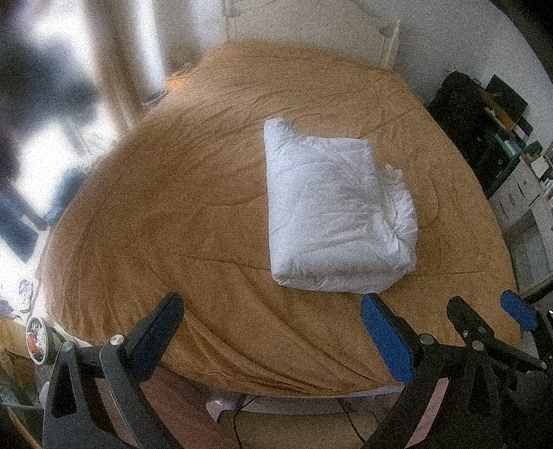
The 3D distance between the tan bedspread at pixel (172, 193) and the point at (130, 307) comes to 0.293 metres.
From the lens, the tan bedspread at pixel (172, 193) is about 0.493 metres away.
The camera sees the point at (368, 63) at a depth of 1.322 metres.
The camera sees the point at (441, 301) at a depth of 0.361 metres.
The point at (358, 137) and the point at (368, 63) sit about 1.441 metres from each other.
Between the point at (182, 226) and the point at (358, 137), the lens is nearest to the point at (182, 226).
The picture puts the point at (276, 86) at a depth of 0.854 metres.
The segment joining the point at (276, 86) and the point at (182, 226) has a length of 0.810 metres.
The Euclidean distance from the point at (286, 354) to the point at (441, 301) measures 0.367 metres.
